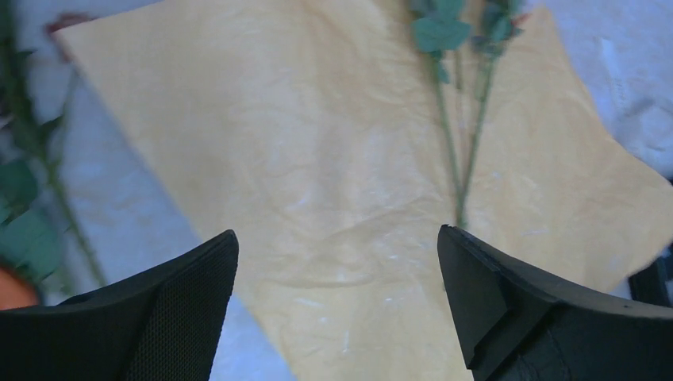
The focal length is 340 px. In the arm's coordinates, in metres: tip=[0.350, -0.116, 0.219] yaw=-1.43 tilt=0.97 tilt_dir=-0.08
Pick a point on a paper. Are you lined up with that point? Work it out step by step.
Paper: at (267, 94)
Spot straight below the gripper: (280, 223)
Offset right in the picture: about -0.016 m
Offset up in the picture: about 0.125 m
Picture right, in the arm's axes = (cos(yaw), sin(yaw)) = (cos(-1.43), sin(-1.43)) = (0.140, -0.990)
Picture up, in the arm's axes = (-sin(yaw), cos(yaw)) = (0.990, 0.140)
Move = offset right * picture right + offset up * picture up = -0.016 * (0.140, -0.990) + 0.125 * (0.990, 0.140) = (0.122, 0.033) m
Target = tip + move = (0.350, -0.116) + (0.122, 0.033) = (0.472, -0.083) m
Distance to move = sqrt(0.122^2 + 0.033^2) = 0.126 m
Lined up (within 0.02 m)? 0.126 >= 0.02, so no
